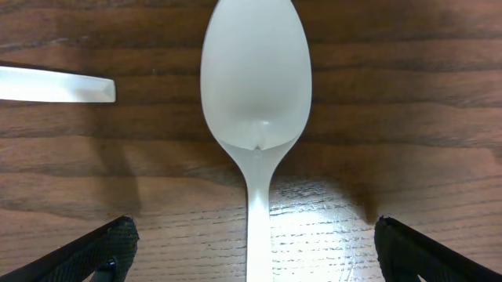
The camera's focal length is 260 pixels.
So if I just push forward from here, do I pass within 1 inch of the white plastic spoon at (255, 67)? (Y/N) N.
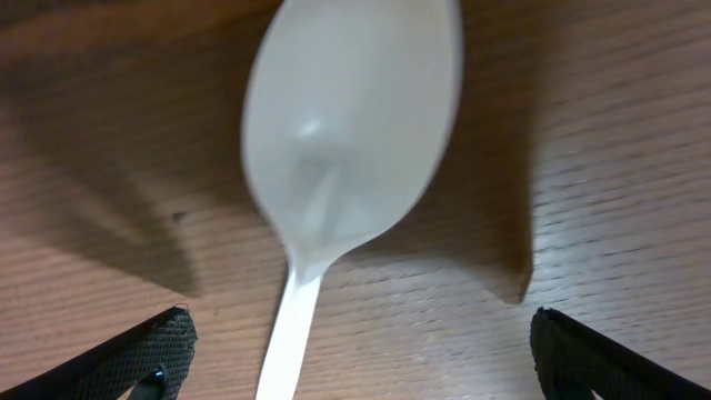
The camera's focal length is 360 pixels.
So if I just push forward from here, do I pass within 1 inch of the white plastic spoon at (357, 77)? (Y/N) N.
